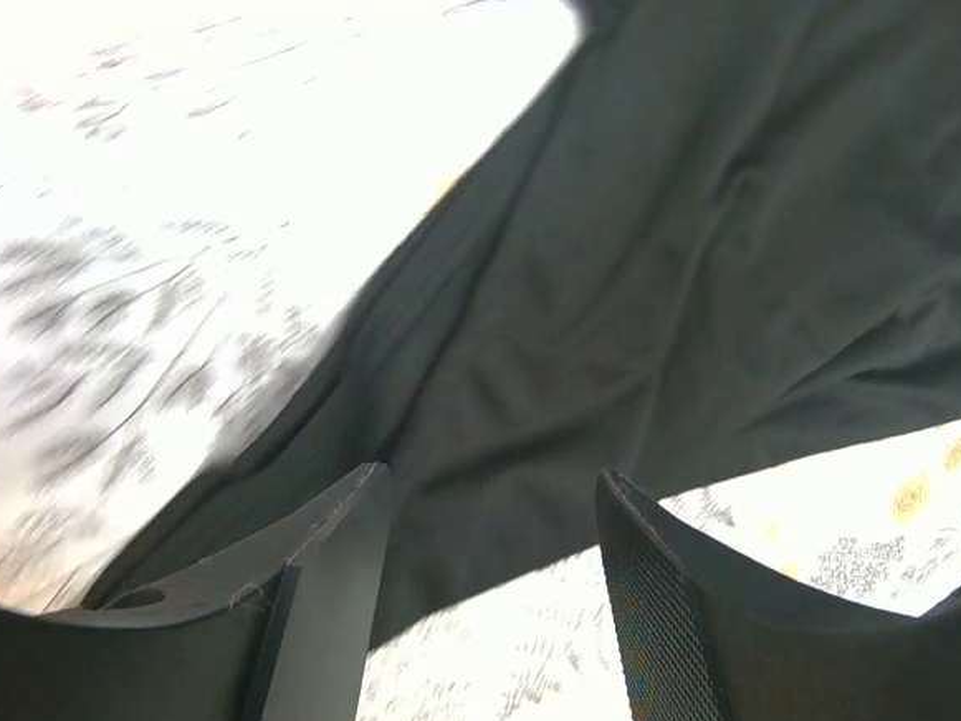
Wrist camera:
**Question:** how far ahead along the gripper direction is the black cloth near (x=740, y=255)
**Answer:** Counting only the direction the gripper points, the black cloth near (x=740, y=255) is ahead of the jaw tips by 148 mm.

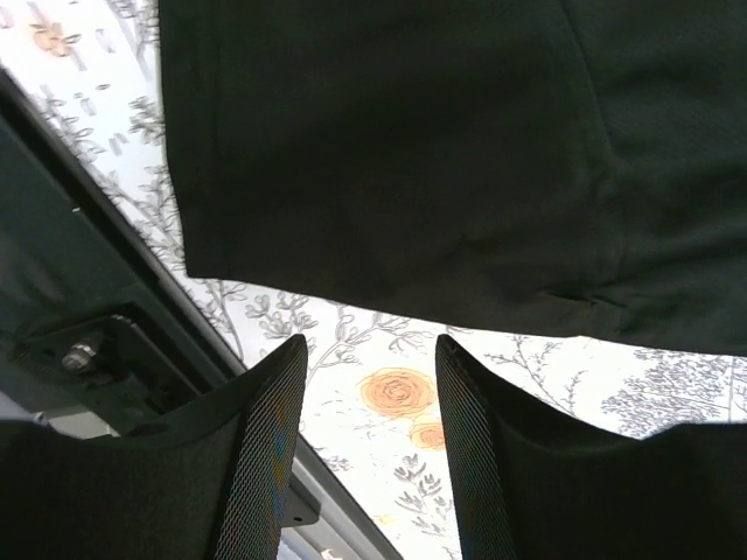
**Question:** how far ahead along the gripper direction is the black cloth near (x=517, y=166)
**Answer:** Counting only the direction the gripper points, the black cloth near (x=517, y=166) is ahead of the jaw tips by 46 mm.

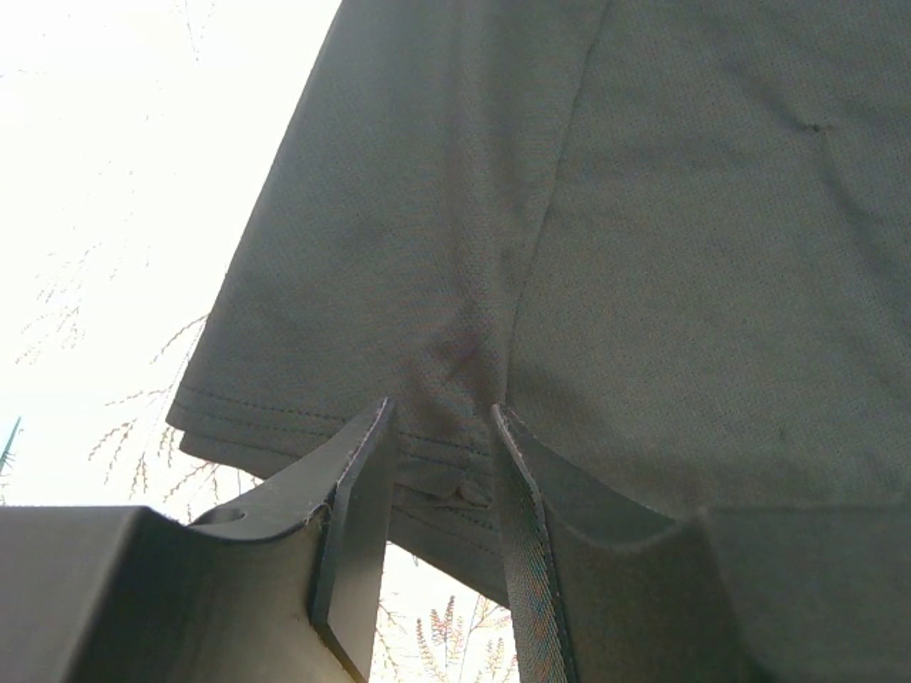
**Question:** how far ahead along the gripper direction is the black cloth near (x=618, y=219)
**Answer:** Counting only the direction the gripper points, the black cloth near (x=618, y=219) is ahead of the jaw tips by 71 mm.

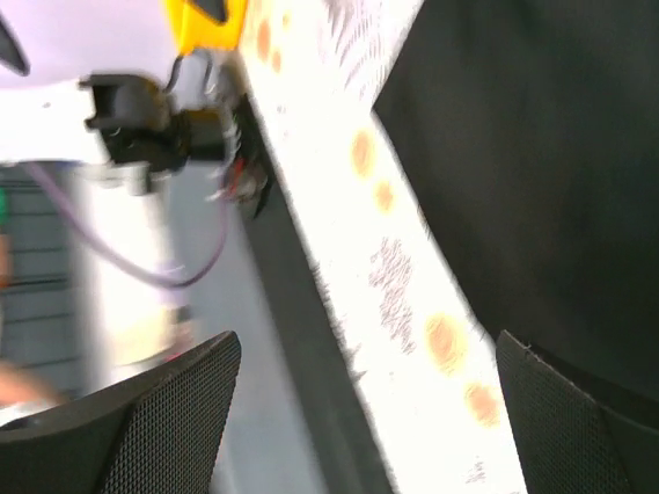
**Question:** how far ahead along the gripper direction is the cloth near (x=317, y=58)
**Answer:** Counting only the direction the gripper points, the cloth near (x=317, y=58) is ahead of the jaw tips by 287 mm.

